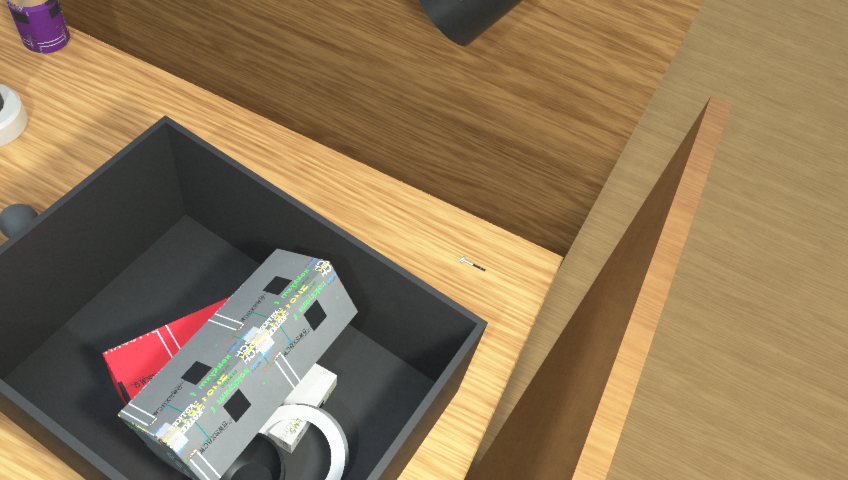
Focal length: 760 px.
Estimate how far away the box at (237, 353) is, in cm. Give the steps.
Actual span ≈ 9.9 cm
Endpoints: (206, 323), (284, 399)
Span in pixels = √((284 − 206)² + (399 − 323)²) = 109 px
Distance = focal length × actual span / span in pixels = 760 × 9.9 / 109 = 69.0 cm
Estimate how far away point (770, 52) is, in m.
2.54
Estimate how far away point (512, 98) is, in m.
1.00
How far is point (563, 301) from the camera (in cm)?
190.3
